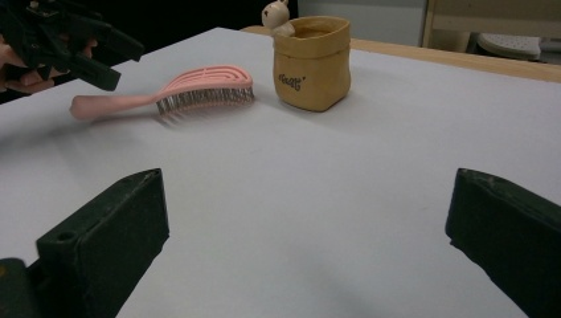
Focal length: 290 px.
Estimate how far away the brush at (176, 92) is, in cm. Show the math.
True size ~ 21.9 cm
Opposite edges: (71, 108), (251, 81)
Apparent size = sqrt((251 - 71)**2 + (108 - 81)**2) = 182 px
Distance = focal length * true size / apparent size = 290 * 21.9 / 182 = 34.9 cm
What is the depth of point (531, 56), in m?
1.449
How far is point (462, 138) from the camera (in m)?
0.237
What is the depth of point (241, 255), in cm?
18.3
